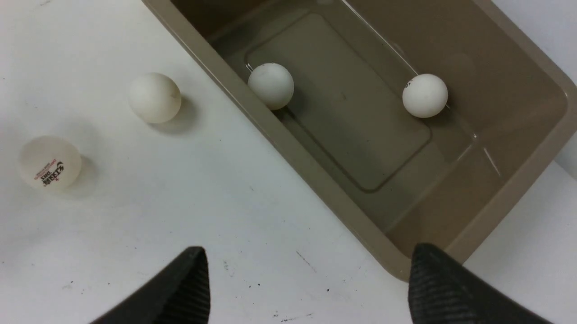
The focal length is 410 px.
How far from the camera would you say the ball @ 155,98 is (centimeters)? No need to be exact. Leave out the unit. 31
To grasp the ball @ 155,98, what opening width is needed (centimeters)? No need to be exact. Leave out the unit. 4
